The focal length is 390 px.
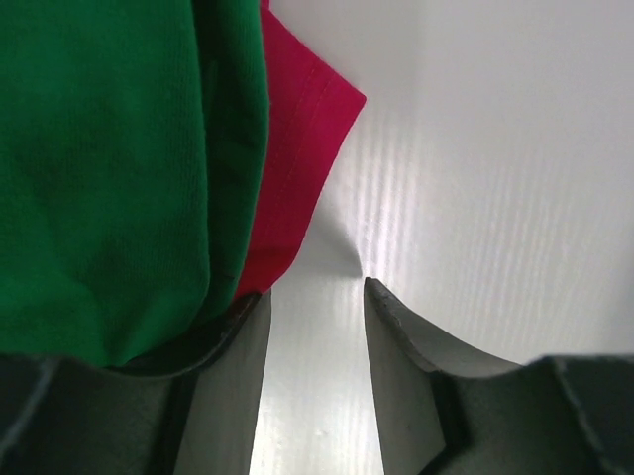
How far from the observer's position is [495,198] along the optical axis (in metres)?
0.15

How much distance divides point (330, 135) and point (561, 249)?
113 millimetres

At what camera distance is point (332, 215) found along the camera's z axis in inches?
5.68

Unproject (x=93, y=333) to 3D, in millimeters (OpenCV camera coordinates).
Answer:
(-76, 33, 127)

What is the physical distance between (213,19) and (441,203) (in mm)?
100

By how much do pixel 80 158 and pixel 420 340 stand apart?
0.344 feet

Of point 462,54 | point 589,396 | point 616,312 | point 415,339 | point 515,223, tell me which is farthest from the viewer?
point 616,312

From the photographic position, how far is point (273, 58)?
0.12 meters

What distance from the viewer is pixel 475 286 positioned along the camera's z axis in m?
0.17

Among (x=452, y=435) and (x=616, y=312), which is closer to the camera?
(x=452, y=435)

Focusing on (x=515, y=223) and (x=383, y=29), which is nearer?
(x=383, y=29)

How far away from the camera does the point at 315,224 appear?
144 millimetres

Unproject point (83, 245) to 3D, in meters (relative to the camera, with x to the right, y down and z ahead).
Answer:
(-0.073, 0.004, 0.118)

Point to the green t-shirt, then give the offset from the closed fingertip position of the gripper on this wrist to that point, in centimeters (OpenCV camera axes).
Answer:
(100, 148), offset (-6.2, -4.2, -3.9)

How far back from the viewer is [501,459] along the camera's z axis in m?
0.04

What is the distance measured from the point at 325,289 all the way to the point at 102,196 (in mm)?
85

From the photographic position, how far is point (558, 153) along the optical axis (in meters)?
0.15

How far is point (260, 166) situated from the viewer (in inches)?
4.78
